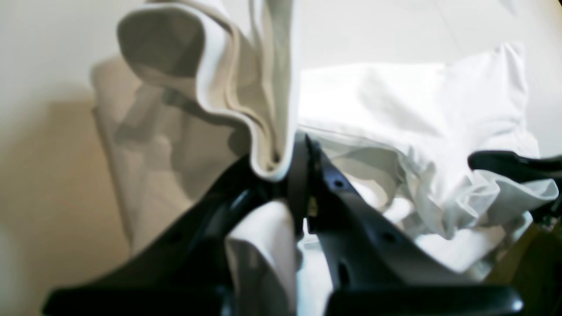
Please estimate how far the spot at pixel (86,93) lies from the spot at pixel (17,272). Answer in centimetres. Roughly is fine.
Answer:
12 centimetres.
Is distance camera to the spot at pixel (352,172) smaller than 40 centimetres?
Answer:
Yes.
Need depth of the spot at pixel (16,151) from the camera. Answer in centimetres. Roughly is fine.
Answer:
14 centimetres.
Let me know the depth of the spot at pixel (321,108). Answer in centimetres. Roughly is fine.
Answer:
23 centimetres.
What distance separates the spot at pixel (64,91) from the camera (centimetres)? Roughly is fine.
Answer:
16 centimetres.
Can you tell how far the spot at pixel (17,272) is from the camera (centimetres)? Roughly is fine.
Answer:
13 centimetres.
